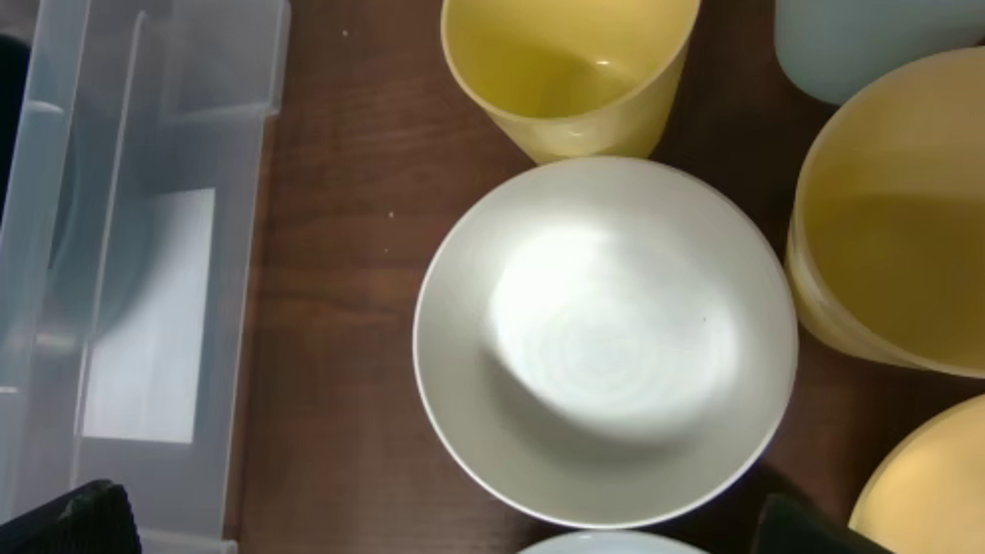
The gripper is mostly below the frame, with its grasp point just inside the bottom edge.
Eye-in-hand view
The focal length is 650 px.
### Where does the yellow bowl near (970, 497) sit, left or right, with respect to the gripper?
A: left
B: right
B

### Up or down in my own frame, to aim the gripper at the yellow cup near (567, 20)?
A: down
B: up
B

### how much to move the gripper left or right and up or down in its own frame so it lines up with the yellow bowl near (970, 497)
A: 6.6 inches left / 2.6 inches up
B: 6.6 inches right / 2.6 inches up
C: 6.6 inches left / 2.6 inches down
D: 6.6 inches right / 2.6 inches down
D

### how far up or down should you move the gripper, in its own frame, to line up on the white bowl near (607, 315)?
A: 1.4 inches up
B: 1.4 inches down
B

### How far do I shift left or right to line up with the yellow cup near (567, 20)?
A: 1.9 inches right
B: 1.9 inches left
A

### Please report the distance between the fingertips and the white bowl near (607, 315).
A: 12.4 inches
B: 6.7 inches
B

